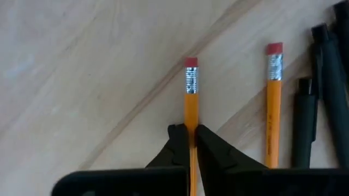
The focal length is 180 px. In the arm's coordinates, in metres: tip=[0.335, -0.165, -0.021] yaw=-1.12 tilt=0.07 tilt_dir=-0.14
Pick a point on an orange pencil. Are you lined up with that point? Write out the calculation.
Orange pencil: at (190, 103)
Going straight down, the gripper lands at: (192, 130)
Gap right in the image ≈ -0.002 m
Gap up in the image ≈ 0.020 m
Image right, in the arm's axes = (cos(yaw), sin(yaw)) = (cos(-1.12), sin(-1.12)) = (0.436, -0.900)
Image up, in the arm's axes = (-sin(yaw), cos(yaw)) = (0.900, 0.436)
Move = gap right × image right + gap up × image up = -0.002 × (0.436, -0.900) + 0.020 × (0.900, 0.436) = (0.017, 0.011) m
Goal = tip + move = (0.335, -0.165) + (0.017, 0.011) = (0.352, -0.154) m
Distance to move = √(0.017² + 0.011²) = 0.02025 m
Lined up (within 0.02 m)? 0.02025 ≥ 0.02, so no
